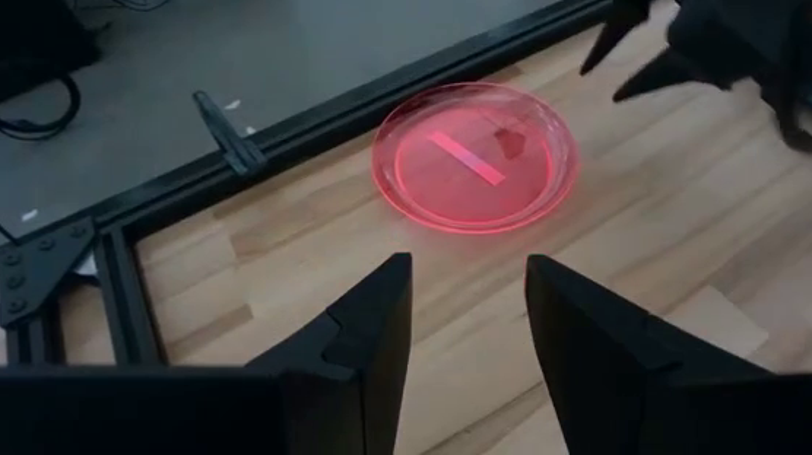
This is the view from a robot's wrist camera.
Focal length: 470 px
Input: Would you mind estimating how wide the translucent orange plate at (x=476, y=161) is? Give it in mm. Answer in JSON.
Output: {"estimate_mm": 159}
